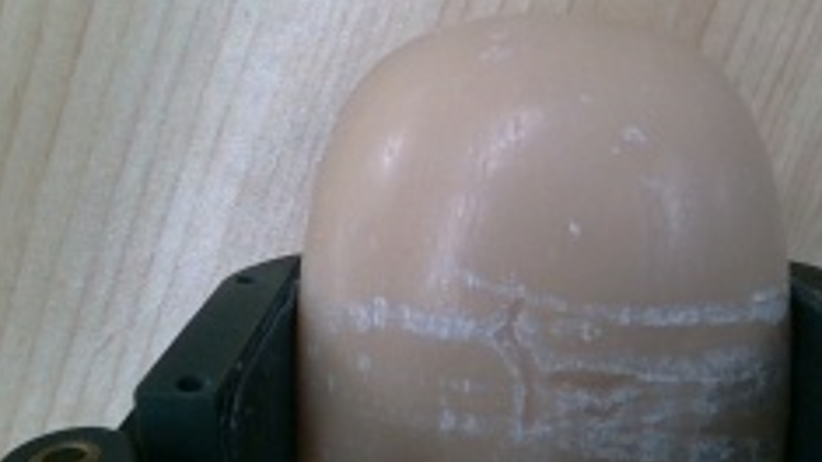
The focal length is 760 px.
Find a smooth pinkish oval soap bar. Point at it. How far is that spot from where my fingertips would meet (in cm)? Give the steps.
Where the fingertips would meet: pixel (522, 314), depth ~ 11.2 cm
Smooth pinkish oval soap bar: pixel (543, 292), depth ~ 7.1 cm
Forward = object depth - fingertip depth = 7.1 - 11.2 = -4.1 cm
Right of the fingertips ~ -0.2 cm
Down from the fingertips ~ -0.3 cm
Distance = sqrt(forward**2 + right**2 + down**2) = sqrt((-4.1)**2 + (-0.2)**2 + (-0.3)**2) = 4.1 cm
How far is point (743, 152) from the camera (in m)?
0.08
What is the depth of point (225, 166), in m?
0.11
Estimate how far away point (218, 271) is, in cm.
11.7
